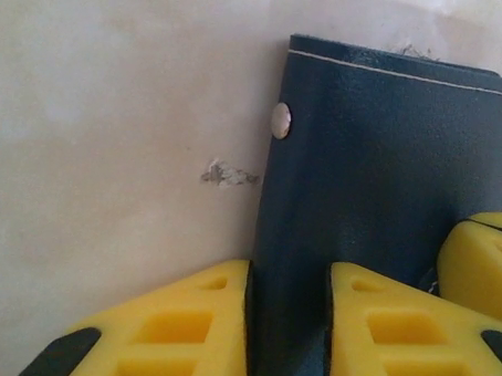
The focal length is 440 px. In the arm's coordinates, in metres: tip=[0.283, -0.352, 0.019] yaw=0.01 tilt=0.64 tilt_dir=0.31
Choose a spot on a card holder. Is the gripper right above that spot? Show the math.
Card holder: at (383, 177)
Where the gripper would land: (290, 284)
Error right in the image ~ 0.016 m
Error up in the image ~ 0.025 m
Image right, in the arm's axes = (cos(yaw), sin(yaw)) = (cos(0.01), sin(0.01)) = (1.000, 0.010)
Image up, in the arm's axes = (-sin(yaw), cos(yaw)) = (-0.010, 1.000)
Move = error right * image right + error up * image up = 0.016 * (1.000, 0.010) + 0.025 * (-0.010, 1.000) = (0.016, 0.025) m
Target = tip + move = (0.283, -0.352) + (0.016, 0.025) = (0.299, -0.327) m
Length of the move = sqrt(0.016**2 + 0.025**2) = 0.030 m
Lined up (within 0.02 m)? 0.030 >= 0.02, so no
